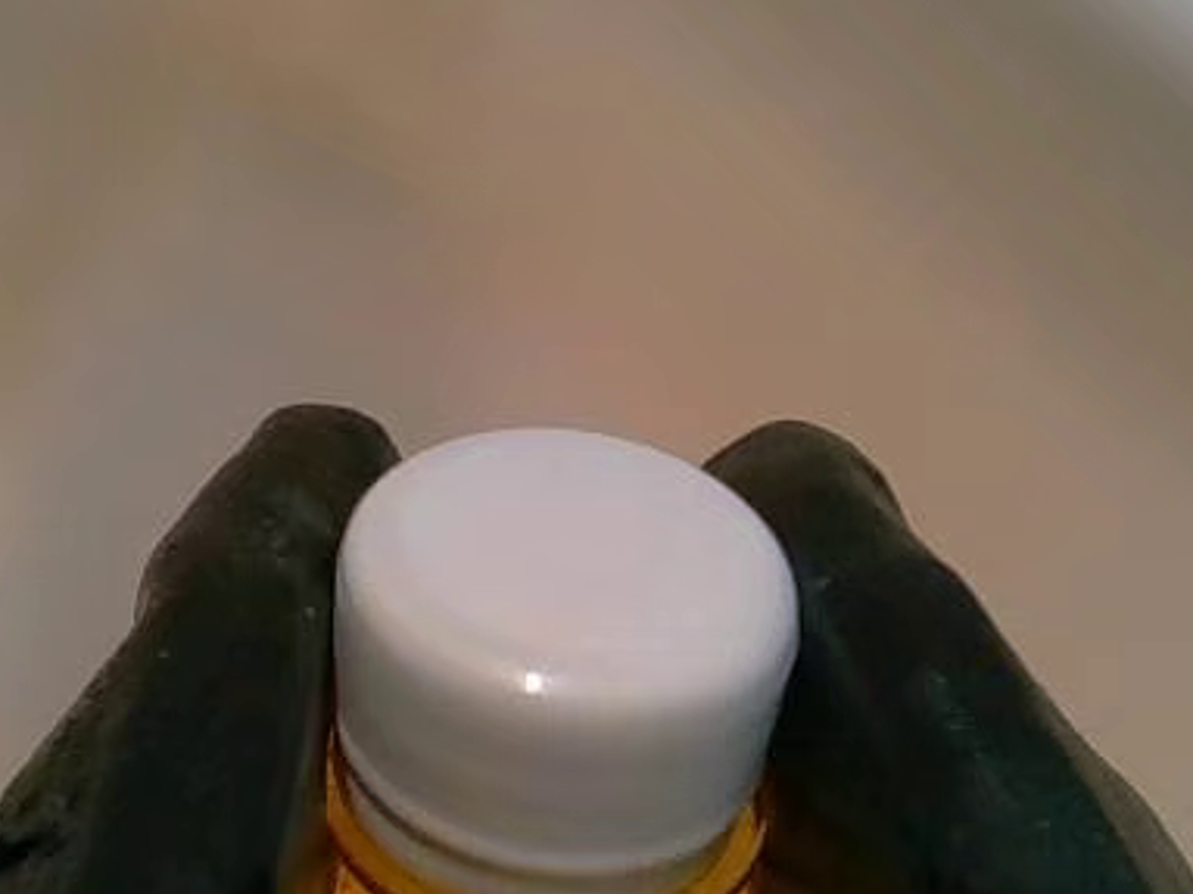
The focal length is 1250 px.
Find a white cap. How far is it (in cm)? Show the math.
Location: (568, 630)
Edge pixels: (337, 672), (786, 672)
Apparent size = 786 - 337 = 449 px
Real size ≈ 2.5 cm
Distance = focal length × real size / apparent size = 1250 × 2.5 / 449 = 7.0 cm
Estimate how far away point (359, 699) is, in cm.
7.0
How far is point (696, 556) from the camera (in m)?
0.073
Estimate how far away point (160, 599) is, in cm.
7.1
